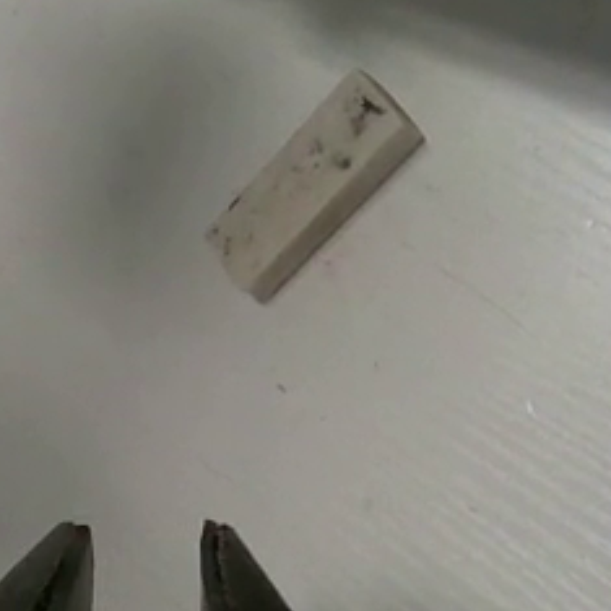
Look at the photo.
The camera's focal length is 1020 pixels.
Okay, and how long is the small whitish eraser block at (x=357, y=139) (inches)? Just the number.
2.1

Check whether the width of the small whitish eraser block at (x=357, y=139) is under 2.1 in.
yes

How far off is the small whitish eraser block at (x=357, y=139) from whoever took this picture (inches)? Just the number.
8.9

